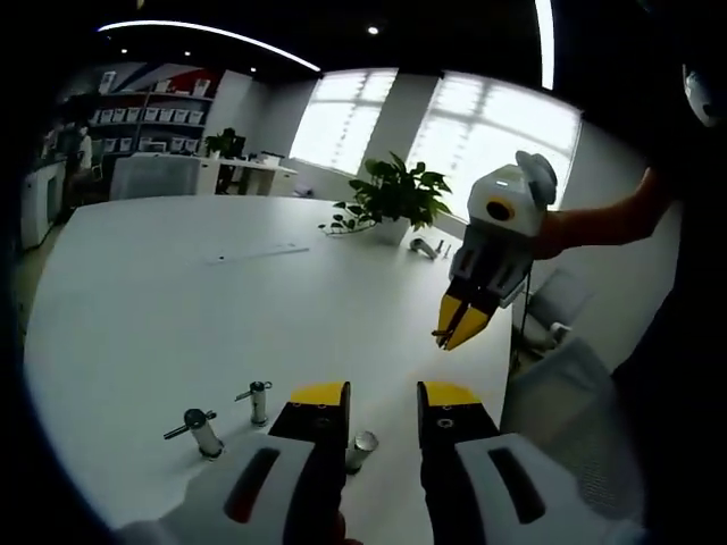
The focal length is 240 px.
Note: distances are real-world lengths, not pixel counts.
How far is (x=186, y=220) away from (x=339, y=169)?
3.030 metres

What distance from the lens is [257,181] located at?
117.67 inches

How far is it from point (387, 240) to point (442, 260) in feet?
0.889

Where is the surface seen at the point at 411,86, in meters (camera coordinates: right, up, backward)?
(0.401, 2.454, -2.357)

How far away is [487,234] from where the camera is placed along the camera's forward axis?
229mm

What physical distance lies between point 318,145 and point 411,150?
1.703m

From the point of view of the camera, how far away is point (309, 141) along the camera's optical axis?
3.437 meters

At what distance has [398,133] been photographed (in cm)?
256.7

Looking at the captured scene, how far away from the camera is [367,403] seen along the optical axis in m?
0.262

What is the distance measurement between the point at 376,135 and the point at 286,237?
2.690 metres

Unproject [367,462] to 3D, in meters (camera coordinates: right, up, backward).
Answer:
(-0.013, -0.187, -0.188)

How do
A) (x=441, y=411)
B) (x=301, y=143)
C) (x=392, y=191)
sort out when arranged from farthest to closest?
1. (x=301, y=143)
2. (x=392, y=191)
3. (x=441, y=411)

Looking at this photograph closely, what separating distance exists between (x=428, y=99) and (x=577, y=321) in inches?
117.79

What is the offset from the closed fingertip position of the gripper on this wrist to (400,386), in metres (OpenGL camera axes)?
(0.024, -0.092, -0.191)

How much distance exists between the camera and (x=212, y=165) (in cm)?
200.4

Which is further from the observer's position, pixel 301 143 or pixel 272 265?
pixel 301 143

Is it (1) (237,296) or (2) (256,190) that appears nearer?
(1) (237,296)

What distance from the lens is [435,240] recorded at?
4.941 ft

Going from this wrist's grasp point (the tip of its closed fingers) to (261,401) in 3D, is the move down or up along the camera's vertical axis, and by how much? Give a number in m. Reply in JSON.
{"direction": "down", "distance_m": 0.050}

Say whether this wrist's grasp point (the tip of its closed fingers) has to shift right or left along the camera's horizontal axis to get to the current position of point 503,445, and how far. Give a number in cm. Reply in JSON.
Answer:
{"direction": "right", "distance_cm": 3.4}

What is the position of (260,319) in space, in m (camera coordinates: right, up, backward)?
(-0.179, -0.063, -0.324)

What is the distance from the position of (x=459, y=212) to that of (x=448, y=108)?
1316 mm

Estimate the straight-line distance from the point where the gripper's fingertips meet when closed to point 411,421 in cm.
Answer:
18.7

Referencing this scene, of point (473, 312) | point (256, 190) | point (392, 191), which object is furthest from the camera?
point (256, 190)

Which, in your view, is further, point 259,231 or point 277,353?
point 259,231

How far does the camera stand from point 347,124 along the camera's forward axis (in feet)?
9.931

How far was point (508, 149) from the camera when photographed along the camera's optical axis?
2006 millimetres
